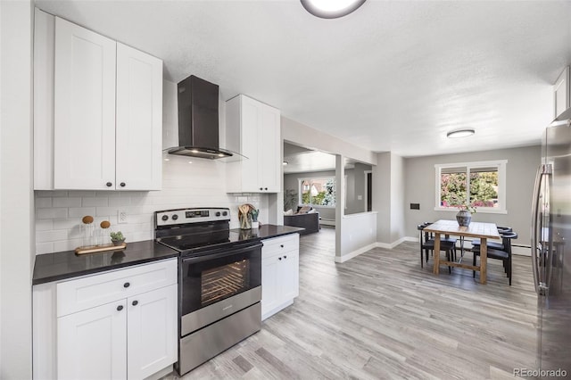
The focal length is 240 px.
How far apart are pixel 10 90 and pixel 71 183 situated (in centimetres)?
60

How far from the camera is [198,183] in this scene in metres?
2.62

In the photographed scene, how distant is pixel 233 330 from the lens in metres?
2.11

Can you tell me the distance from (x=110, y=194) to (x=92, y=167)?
445mm

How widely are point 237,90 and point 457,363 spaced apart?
3217mm

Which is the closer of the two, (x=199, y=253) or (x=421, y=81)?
(x=199, y=253)

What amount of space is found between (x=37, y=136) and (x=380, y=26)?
2267mm

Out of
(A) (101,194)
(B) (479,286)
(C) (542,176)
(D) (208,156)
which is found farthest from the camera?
(B) (479,286)

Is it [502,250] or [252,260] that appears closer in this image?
[252,260]

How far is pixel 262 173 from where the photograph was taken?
2.84 meters

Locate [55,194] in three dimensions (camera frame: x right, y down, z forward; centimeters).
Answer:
(-171, 4, 175)

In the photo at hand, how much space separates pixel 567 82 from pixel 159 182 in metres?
3.53

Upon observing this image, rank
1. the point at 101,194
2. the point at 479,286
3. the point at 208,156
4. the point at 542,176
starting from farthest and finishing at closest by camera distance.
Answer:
the point at 479,286, the point at 208,156, the point at 101,194, the point at 542,176

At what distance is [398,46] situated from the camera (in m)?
1.74

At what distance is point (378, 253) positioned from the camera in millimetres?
5438

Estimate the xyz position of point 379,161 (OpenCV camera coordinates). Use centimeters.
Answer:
(245, -75, 611)

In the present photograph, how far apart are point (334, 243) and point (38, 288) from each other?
598 centimetres

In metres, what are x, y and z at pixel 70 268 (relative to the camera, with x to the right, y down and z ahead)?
(-1.27, 0.47, 1.39)

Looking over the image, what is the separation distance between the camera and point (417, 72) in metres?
2.11

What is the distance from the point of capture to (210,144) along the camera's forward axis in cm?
229

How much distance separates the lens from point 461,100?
8.89ft

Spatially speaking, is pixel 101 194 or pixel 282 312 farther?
pixel 282 312

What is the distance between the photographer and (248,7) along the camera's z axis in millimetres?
1396
